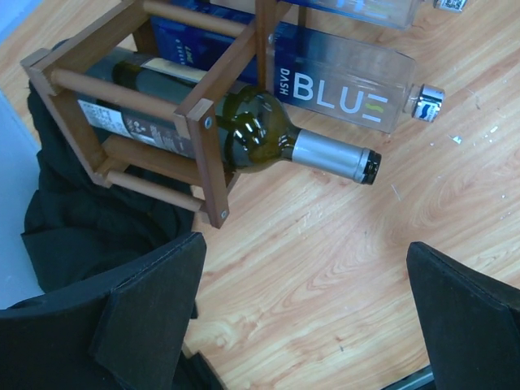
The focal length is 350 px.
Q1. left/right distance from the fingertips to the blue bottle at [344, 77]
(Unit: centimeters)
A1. Probably 3.2 cm to the right.

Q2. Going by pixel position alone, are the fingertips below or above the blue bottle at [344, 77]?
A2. The fingertips appear below the blue bottle at [344, 77] in the photo.

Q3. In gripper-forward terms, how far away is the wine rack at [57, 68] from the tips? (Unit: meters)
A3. Approx. 0.129 m.

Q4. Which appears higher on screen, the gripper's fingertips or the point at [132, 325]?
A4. The gripper's fingertips are higher in the shot.

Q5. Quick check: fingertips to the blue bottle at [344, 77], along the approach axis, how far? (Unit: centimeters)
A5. Estimated 21.6 cm.

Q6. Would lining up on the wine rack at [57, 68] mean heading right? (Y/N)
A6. N

